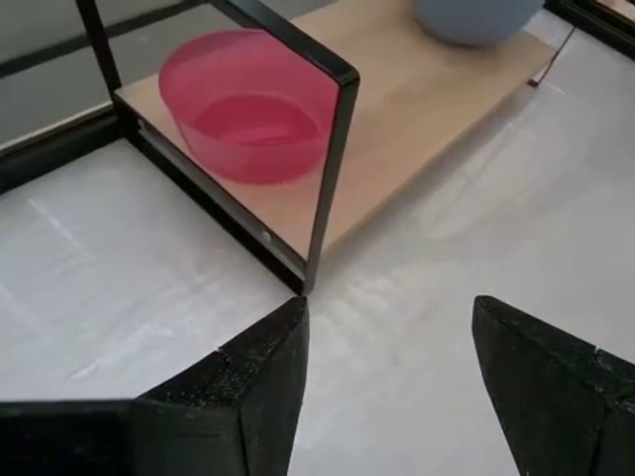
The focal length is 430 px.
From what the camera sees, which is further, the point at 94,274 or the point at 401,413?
the point at 94,274

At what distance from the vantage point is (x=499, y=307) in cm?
9.5

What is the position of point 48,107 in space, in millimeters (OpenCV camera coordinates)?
(-825, -401, 1385)

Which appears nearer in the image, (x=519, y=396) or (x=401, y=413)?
(x=519, y=396)

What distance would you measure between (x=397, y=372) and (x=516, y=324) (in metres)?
0.207

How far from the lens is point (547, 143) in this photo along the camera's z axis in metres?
0.437

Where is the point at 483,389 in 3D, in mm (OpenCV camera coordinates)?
(111, 102, 277)

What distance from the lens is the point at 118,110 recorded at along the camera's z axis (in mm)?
339

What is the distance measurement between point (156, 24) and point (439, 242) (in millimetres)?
1725

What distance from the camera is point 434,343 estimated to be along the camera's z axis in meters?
0.293

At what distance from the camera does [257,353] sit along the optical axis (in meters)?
0.075

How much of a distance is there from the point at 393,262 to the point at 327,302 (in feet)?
0.206

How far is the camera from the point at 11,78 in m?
1.429

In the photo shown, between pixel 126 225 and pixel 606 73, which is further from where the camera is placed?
pixel 606 73

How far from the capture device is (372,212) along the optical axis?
29.6cm

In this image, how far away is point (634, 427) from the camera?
0.051 metres

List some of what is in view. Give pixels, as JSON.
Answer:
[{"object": "grey-blue bowl", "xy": [475, 17]}]

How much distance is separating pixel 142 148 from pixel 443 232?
252 mm
